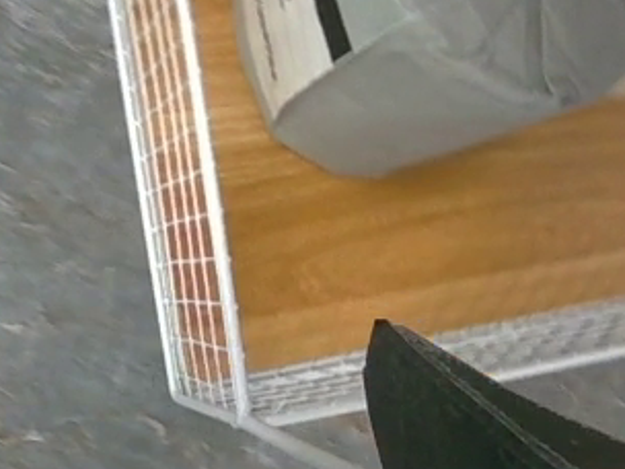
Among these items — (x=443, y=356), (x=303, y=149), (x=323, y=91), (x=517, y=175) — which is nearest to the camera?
(x=443, y=356)

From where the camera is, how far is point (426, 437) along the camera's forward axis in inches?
4.92

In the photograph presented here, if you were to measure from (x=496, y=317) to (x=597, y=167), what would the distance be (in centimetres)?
7.6

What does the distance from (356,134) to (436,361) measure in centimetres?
17.5

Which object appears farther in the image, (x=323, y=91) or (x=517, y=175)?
(x=517, y=175)

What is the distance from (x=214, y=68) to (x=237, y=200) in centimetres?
5.0

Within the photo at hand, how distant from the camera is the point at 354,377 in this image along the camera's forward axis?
12.80 inches

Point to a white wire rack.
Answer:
(167, 161)

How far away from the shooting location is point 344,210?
1.112 ft

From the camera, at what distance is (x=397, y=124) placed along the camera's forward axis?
0.914 feet

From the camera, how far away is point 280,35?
0.930 feet

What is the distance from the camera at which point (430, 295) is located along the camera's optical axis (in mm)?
351

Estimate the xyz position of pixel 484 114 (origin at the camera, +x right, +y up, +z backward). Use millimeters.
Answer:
(46, 33, -256)

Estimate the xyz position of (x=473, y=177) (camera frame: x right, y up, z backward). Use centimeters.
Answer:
(6.1, 2.2, -36.1)

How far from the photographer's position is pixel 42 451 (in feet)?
0.97

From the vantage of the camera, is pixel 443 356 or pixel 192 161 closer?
pixel 443 356

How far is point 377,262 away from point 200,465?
0.328 feet

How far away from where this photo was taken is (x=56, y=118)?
307mm
